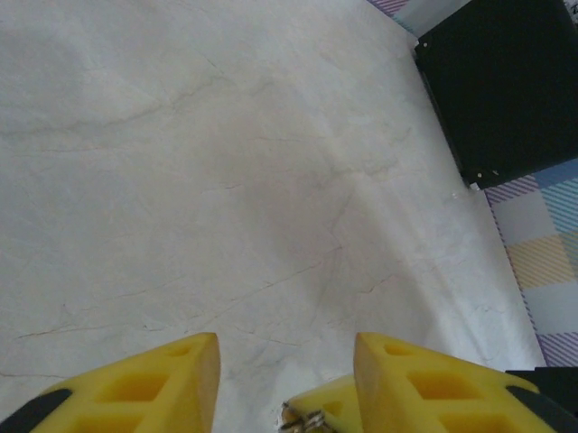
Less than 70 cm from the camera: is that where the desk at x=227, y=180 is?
Yes.
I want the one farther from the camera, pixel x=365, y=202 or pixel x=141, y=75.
pixel x=365, y=202
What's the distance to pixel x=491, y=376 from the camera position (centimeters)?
6.7
